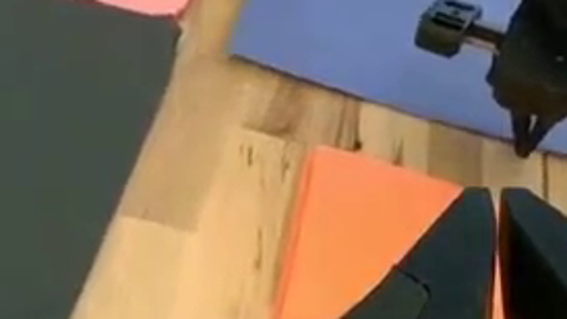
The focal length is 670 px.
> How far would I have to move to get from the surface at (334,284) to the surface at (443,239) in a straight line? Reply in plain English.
Straight-line distance, the surface at (334,284) to the surface at (443,239): 30.7 centimetres.
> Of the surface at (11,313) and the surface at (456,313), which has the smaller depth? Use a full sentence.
In the comparison between the surface at (11,313) and the surface at (456,313), the closer to the camera is the surface at (456,313).
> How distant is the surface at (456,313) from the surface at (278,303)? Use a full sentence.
The 3D distance between the surface at (278,303) and the surface at (456,313) comes to 31.2 centimetres.
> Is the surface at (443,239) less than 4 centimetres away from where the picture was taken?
no
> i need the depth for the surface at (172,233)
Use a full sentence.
The surface at (172,233) lies at roughly 38.2 centimetres from the camera.
